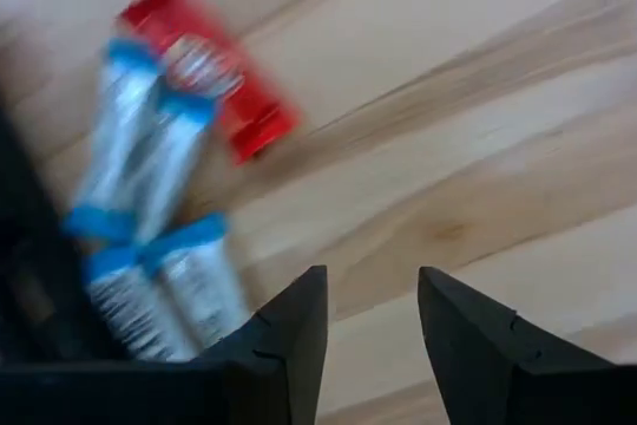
The lateral shift required before the jaws line up with the blue-and-white bars at 146,236 is 10.5 centimetres left.
Measured left/right from the fingertips, the red bar at 214,77 sits 6.7 centimetres left.
Along where the gripper points, the separation between its tips and the red bar at 214,77 is 8.4 centimetres.
The forward offset of the blue-and-white bars at 146,236 from the gripper's fingertips along the approach axis is 7.4 centimetres.
